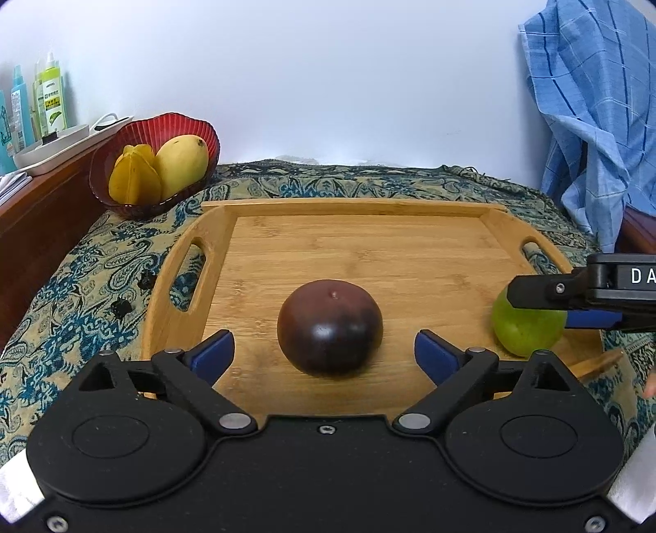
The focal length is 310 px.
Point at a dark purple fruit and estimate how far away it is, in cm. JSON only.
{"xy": [329, 322], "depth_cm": 16.6}
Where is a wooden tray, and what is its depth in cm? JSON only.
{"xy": [433, 263], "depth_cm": 28.2}
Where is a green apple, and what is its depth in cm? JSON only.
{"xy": [522, 332], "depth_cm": 16.8}
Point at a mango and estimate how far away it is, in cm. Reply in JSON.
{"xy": [183, 158], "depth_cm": 36.4}
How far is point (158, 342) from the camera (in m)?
0.171
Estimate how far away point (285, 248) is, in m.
0.295
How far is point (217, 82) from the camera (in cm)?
52.4
